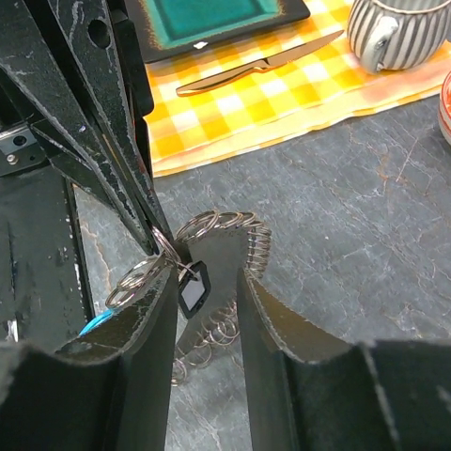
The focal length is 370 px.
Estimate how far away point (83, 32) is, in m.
0.125
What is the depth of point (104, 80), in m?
0.131
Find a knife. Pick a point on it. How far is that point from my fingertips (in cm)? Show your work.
Where the fingertips would meet: pixel (207, 277), depth ≈ 14.9 cm
Knife: pixel (273, 61), depth ≈ 42.6 cm
Forward = object depth - fingertip depth = 42.6 - 14.9 = 27.7 cm
Right of the fingertips ≈ 7.3 cm
Down from the fingertips ≈ -21.2 cm
Distance = sqrt(forward^2 + right^2 + down^2) = sqrt(27.7^2 + 7.3^2 + (-21.2)^2) = 35.6 cm
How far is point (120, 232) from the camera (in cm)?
35.4
